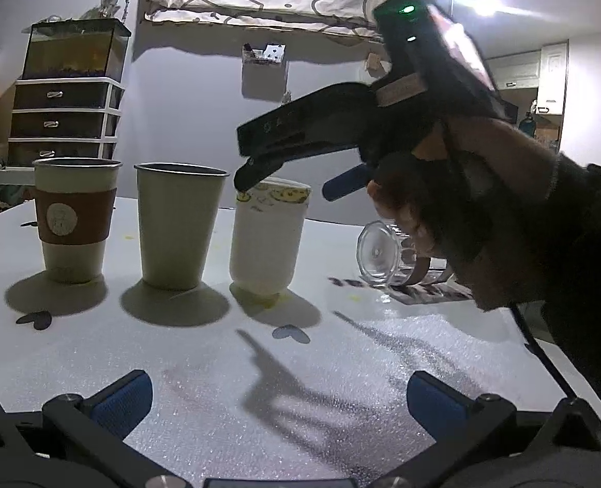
Estimate depth: the spot at column 489, row 41. Answer: 233 cm
The spot at column 587, row 123: more than 90 cm from the lens or not? Answer: Yes
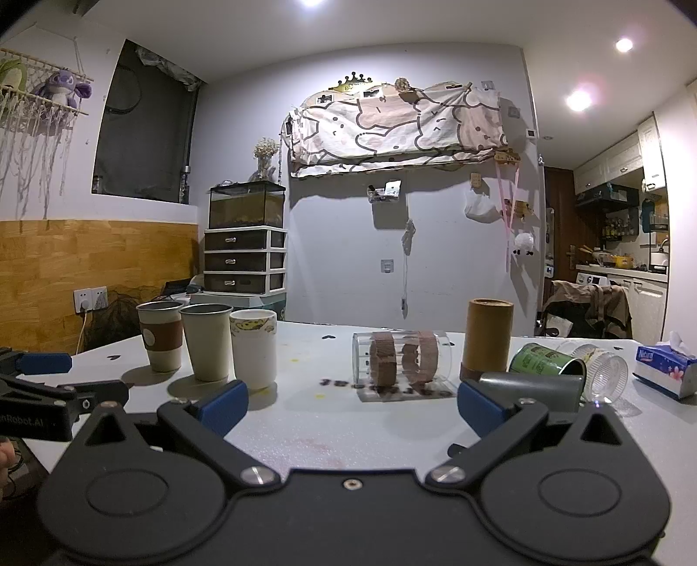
Estimate depth: the spot at column 633, row 312. Answer: 172 cm
The spot at column 510, row 254: more than 60 cm from the lens or not? Answer: Yes
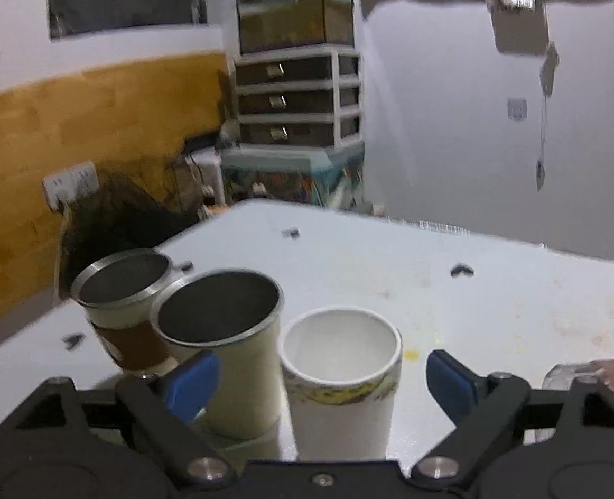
Estimate depth: the spot at column 57, row 160. Answer: 93 cm
The spot at column 7, row 367: more than 20 cm from the lens or not? Answer: Yes
